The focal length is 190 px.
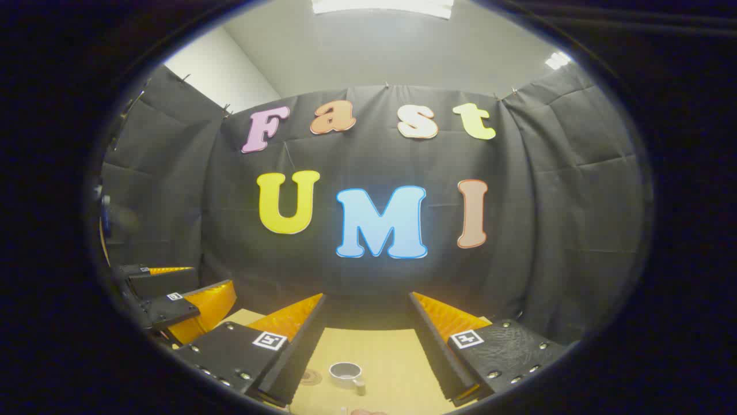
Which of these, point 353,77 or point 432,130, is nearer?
point 432,130

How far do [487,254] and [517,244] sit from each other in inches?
6.32

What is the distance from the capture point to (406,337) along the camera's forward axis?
0.39 m

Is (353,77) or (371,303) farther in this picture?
(353,77)

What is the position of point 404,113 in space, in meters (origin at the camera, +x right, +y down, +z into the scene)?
(0.128, -0.410, 0.580)

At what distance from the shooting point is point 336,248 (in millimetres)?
575

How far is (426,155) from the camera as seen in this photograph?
1.870 feet

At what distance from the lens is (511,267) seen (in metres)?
0.53

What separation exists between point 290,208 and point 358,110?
476 millimetres

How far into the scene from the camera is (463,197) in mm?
557

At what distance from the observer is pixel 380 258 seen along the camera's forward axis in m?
0.56

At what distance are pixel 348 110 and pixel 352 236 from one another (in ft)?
1.70

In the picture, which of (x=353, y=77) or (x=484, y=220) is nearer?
(x=484, y=220)

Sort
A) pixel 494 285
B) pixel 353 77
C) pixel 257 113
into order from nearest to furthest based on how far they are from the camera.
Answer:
pixel 494 285, pixel 257 113, pixel 353 77

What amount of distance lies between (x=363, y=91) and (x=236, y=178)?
65.6 cm

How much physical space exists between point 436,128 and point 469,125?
0.489 feet

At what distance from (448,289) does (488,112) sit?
32.04 inches

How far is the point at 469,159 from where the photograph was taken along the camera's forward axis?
21.95 inches

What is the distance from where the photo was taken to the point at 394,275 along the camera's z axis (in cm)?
55.6

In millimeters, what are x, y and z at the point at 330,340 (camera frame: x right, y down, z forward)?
(-105, 394, 378)

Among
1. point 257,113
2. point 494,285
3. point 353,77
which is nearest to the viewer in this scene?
point 494,285

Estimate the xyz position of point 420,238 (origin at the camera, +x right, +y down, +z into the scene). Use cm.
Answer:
(15.8, 9.5, 55.7)

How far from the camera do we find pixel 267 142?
61.4 centimetres
